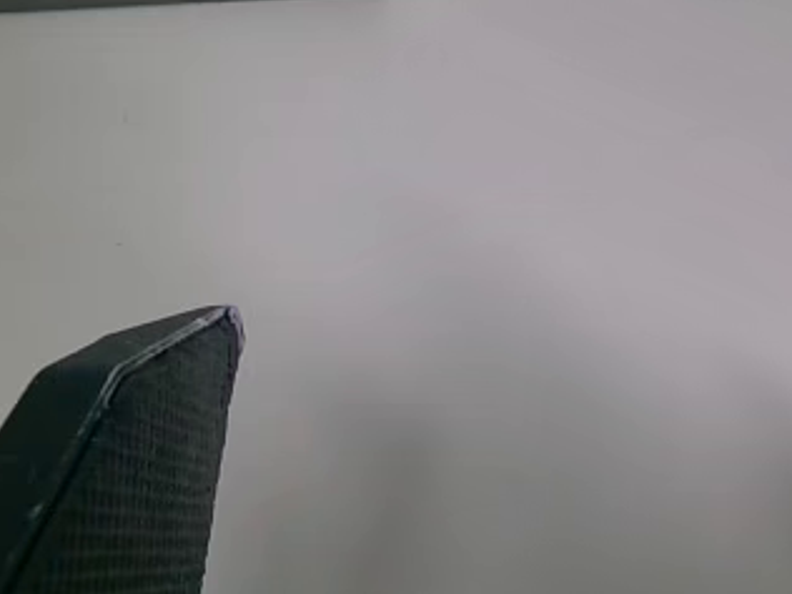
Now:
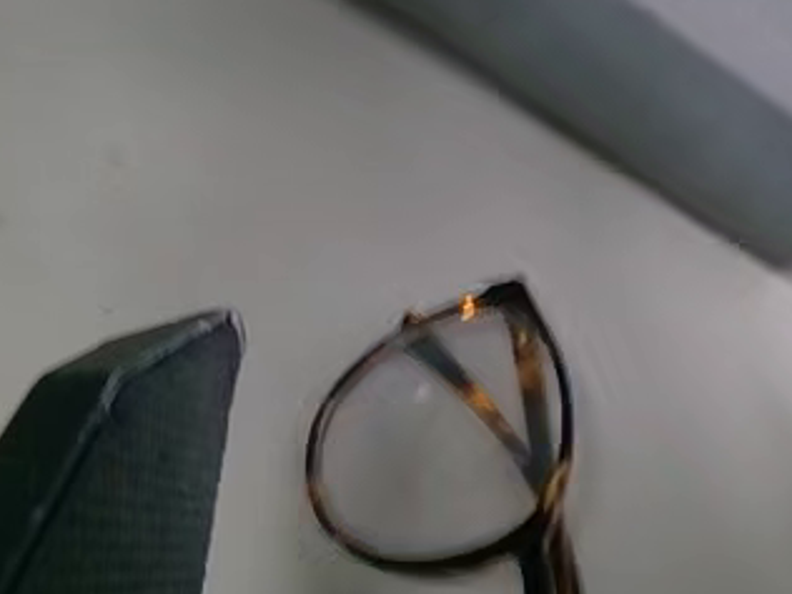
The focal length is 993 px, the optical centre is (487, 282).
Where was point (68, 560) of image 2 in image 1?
on the gripper
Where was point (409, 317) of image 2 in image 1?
out of view
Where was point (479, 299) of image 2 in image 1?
out of view
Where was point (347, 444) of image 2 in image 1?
out of view
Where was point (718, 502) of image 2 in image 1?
out of view
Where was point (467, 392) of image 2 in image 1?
out of view
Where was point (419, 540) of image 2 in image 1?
out of view
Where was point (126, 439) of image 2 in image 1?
on the gripper
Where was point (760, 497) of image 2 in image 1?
out of view
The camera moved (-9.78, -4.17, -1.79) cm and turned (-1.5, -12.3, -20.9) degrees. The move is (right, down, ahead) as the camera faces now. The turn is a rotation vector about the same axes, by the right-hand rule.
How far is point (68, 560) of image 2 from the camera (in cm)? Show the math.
In image 1: it moves with the camera, so can't triangulate
Depth by eye ≈ 6.4 cm
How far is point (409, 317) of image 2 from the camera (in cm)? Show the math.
In image 1: out of view, so can't triangulate
Depth by eye ≈ 19.0 cm
